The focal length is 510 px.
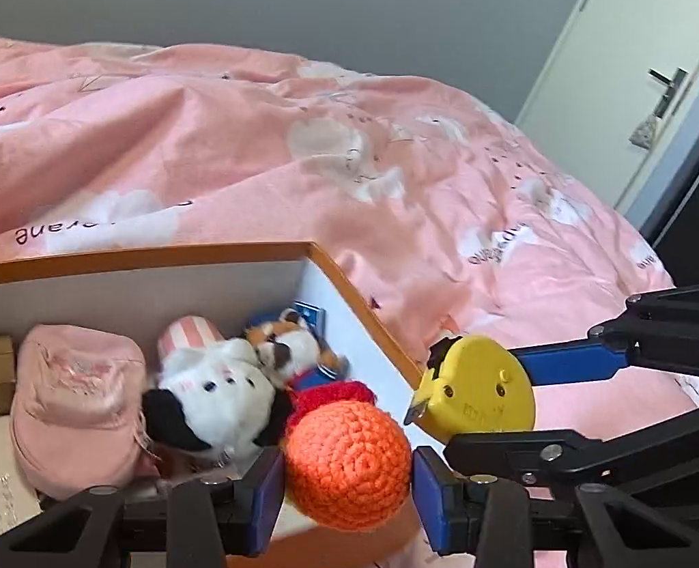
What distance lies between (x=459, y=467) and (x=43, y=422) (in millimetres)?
231

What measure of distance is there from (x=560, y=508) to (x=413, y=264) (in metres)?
0.520

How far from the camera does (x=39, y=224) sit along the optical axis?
1.337 feet

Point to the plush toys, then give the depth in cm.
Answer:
(209, 390), 30.4 cm

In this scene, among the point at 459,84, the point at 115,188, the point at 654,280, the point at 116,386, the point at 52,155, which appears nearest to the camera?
the point at 116,386

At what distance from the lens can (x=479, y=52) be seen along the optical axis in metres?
2.214

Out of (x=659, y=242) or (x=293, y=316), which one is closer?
(x=293, y=316)

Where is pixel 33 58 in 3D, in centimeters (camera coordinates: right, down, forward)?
(-52.0, -39.1, 66.8)

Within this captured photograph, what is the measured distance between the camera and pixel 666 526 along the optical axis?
0.227 ft

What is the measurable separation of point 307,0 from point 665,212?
5.704 feet

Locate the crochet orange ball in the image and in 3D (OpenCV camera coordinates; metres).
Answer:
[349, 462], at (0.000, 0.048, 0.132)

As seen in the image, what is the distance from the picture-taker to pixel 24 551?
65mm

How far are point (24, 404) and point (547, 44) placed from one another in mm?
2715

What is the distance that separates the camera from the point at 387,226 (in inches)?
24.51

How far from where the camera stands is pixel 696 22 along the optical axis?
1614 millimetres

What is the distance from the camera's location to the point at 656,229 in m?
1.970

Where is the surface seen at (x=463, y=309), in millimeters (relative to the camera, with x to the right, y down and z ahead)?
(132, 28, 577)

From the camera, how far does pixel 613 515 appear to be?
81mm

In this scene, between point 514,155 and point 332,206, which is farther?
point 514,155
